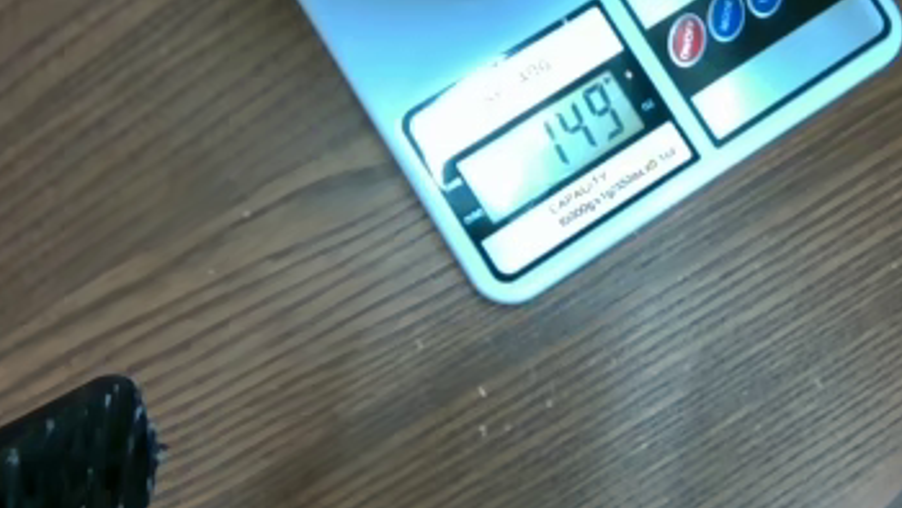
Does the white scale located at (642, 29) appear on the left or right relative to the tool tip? right
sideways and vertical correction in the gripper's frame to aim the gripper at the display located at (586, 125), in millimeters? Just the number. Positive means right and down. [7, 32]
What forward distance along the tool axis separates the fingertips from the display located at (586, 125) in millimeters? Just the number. 147
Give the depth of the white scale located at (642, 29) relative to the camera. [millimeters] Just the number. 246
